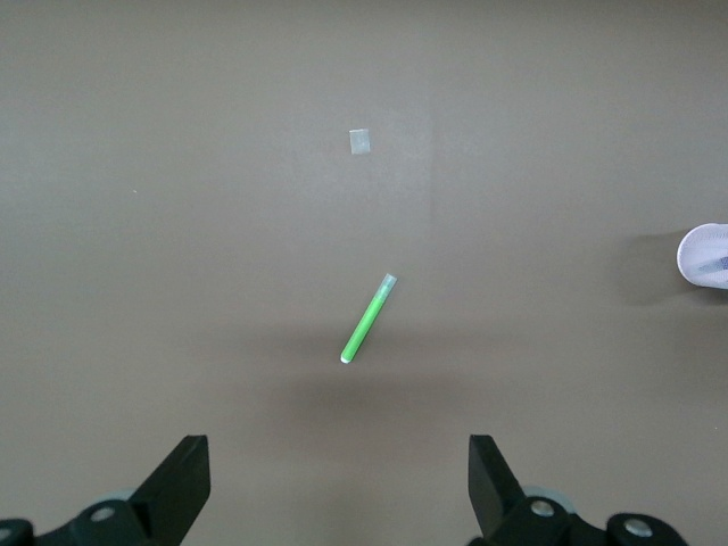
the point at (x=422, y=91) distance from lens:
55.0 cm
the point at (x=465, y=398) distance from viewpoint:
60.1 cm
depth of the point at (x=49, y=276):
59.4 cm
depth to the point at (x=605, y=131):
55.0 cm
